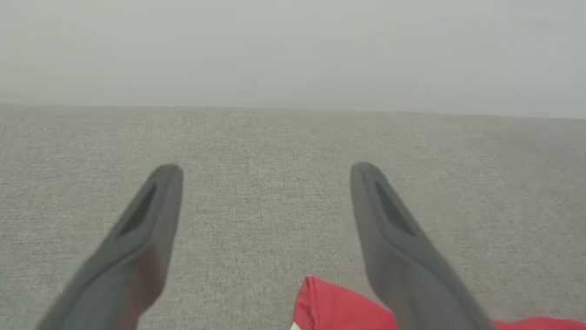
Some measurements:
Q1. Which is farther from the spot the photo was taken from, the spot at pixel [74, 158] or the spot at pixel [567, 300]? Reply in plain English.
A1. Depth comparison of the spot at pixel [74, 158] and the spot at pixel [567, 300]: the farther is the spot at pixel [74, 158].

Q2. For this photo, is the spot at pixel [557, 108] or the spot at pixel [20, 136] closer to the camera? Reply in plain English.
A2. When the spot at pixel [557, 108] and the spot at pixel [20, 136] are compared by distance to the camera, the closer is the spot at pixel [20, 136].

Q3. What depth would a depth sensor at the camera report for the spot at pixel [230, 314]? Reply in plain English.
A3. The range from the camera to the spot at pixel [230, 314] is 23.7 cm.

Q4. Estimate how far from the lens the spot at pixel [579, 13] is. Reply in plain English.
A4. The z-distance from the camera to the spot at pixel [579, 13] is 65.4 cm.

Q5. From where this photo was taken, how far away is the spot at pixel [52, 14]? Reply in plain English.
A5. From the lens, the spot at pixel [52, 14] is about 54.5 cm away.

